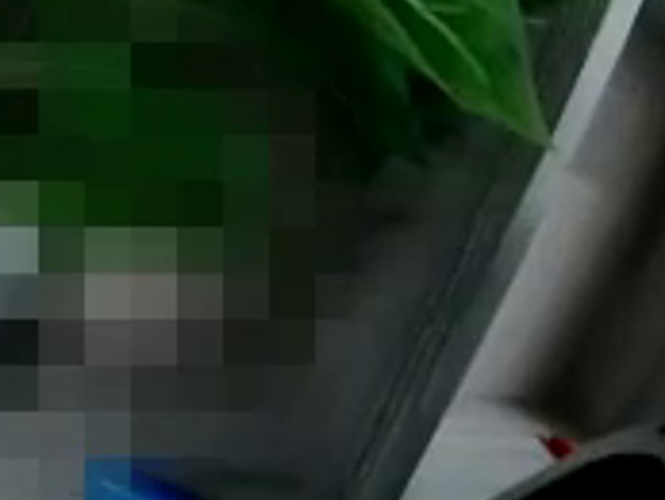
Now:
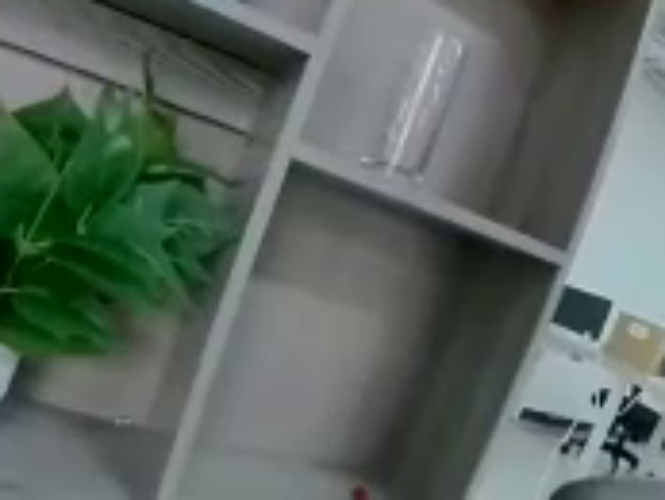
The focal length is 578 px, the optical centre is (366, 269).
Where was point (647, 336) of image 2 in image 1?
hidden
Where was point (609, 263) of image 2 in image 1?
hidden
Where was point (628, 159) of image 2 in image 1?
hidden
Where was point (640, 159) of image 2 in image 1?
hidden
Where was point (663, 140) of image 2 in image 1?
out of view
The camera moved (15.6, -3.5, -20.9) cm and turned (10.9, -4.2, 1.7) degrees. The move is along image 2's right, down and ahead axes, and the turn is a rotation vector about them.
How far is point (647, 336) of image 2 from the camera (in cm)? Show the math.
In image 1: hidden, so can't triangulate
Depth ≈ 257.6 cm
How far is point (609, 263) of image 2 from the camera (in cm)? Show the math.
In image 1: hidden, so can't triangulate
Depth ≈ 396.2 cm
